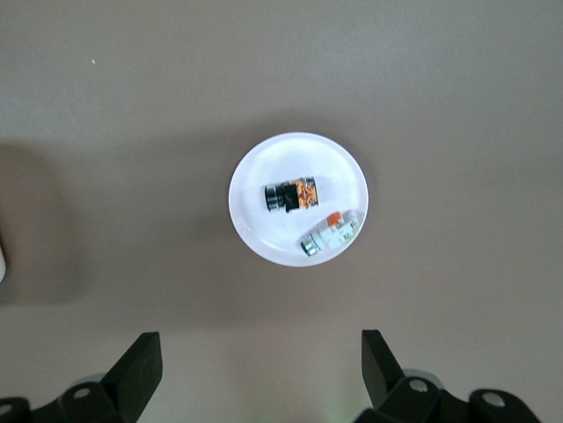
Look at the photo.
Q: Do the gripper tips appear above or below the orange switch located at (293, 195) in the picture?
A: below
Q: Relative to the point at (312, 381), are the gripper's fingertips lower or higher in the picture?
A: higher
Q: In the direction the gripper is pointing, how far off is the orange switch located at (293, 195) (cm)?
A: 28.0
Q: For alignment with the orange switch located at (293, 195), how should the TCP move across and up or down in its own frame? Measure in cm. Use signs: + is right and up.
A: [2.6, 5.0]
